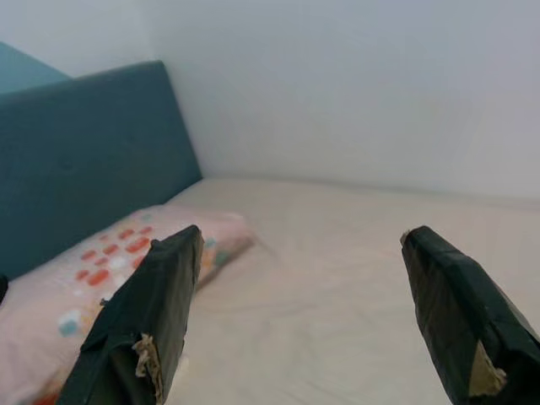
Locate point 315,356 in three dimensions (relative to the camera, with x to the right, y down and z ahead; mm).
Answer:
(75, 250, 538)

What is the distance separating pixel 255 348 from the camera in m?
0.573

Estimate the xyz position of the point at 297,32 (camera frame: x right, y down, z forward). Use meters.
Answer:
(0.074, -0.417, 0.864)

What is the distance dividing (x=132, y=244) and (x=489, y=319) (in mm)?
706

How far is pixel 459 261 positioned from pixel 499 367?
2.4cm

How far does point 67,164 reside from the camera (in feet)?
3.093

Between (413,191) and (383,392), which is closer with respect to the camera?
(383,392)

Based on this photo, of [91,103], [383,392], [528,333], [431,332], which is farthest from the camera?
[91,103]

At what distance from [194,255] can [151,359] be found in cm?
3.9

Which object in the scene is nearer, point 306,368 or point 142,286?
point 142,286

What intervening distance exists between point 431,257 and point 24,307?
27.00 inches

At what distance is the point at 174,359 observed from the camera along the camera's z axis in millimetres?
80

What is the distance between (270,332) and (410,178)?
1.785ft

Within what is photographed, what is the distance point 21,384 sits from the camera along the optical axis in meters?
0.510

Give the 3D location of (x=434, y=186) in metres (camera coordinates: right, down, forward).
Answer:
(0.420, -0.028, 0.863)

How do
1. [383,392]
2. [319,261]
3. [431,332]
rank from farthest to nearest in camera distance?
[319,261] → [383,392] → [431,332]

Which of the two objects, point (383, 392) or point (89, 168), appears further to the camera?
point (89, 168)

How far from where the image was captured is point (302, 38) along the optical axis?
34.03 inches

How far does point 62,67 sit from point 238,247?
2.415 ft

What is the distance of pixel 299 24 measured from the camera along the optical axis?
33.50 inches

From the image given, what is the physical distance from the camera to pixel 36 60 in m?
0.930

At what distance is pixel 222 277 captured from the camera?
2.491 feet

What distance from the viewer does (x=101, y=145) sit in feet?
3.327
